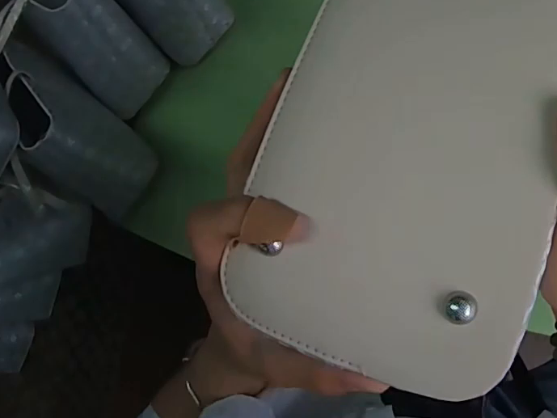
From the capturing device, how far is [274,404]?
339 mm

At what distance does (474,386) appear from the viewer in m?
0.16

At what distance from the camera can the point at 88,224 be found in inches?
29.15

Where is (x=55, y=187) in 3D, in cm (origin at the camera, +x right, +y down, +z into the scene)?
(-33.2, -1.9, 67.7)

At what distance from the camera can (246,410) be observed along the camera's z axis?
0.32 meters

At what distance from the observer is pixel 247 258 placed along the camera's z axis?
204 millimetres

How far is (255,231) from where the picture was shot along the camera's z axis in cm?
19.4

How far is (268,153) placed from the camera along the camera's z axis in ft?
0.69

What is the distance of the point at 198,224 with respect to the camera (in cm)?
20.0

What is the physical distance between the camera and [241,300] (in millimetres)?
203
